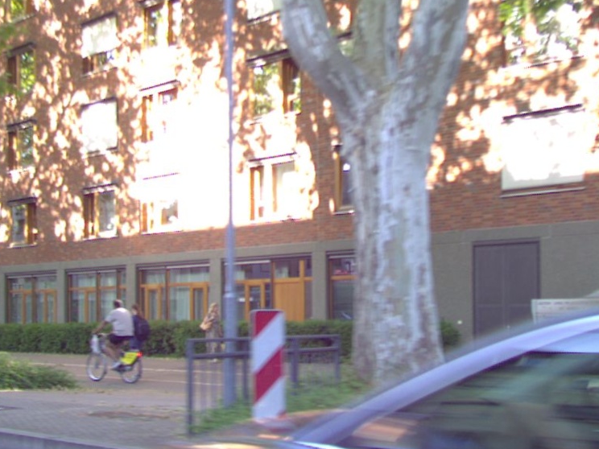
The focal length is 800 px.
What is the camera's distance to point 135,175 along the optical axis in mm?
28364

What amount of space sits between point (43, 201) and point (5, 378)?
18.7 meters

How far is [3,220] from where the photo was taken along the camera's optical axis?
1307 inches

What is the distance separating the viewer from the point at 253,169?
82.4 ft

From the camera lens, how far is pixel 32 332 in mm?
28578

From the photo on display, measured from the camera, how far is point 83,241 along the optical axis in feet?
98.6

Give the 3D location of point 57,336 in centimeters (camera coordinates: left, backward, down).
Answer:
(842, -2740, 379)

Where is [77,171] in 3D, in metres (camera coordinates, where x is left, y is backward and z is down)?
(8.39, -30.37, -1.92)

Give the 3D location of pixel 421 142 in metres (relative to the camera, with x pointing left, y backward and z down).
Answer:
(-1.27, -8.59, -0.82)

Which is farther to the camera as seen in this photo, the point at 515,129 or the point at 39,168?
the point at 39,168

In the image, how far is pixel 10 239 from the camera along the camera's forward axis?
108 ft

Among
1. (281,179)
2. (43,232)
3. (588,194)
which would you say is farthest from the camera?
(43,232)

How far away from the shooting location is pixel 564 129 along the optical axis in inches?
757

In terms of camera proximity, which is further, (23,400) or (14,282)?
(14,282)

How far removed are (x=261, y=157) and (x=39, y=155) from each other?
11.7 meters

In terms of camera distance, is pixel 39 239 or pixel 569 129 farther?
pixel 39 239

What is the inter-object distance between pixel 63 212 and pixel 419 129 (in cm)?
2454

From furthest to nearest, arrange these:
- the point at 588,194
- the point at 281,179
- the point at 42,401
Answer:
the point at 281,179 > the point at 588,194 > the point at 42,401

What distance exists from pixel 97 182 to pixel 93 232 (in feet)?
6.37

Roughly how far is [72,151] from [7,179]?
4.38 m

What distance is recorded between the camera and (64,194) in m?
30.9

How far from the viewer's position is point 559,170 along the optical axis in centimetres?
1918

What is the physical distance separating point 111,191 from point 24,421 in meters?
20.5
